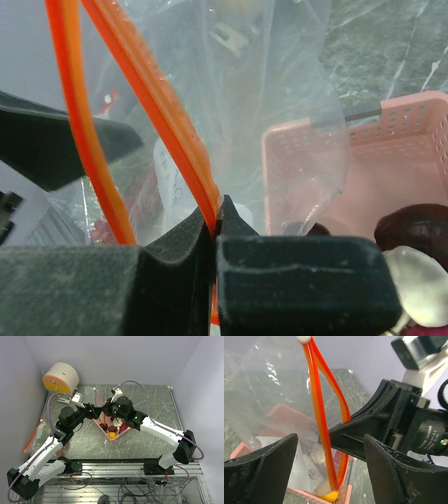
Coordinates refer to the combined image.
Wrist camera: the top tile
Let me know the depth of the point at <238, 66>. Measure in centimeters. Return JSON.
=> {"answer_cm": 50.0}
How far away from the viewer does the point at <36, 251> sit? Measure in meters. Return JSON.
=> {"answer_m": 0.034}
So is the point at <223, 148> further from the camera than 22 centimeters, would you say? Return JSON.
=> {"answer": true}
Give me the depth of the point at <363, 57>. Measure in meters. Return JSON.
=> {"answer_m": 0.432}
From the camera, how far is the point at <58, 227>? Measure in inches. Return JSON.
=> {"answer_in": 23.6}
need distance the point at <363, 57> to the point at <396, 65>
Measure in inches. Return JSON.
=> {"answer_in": 2.0}
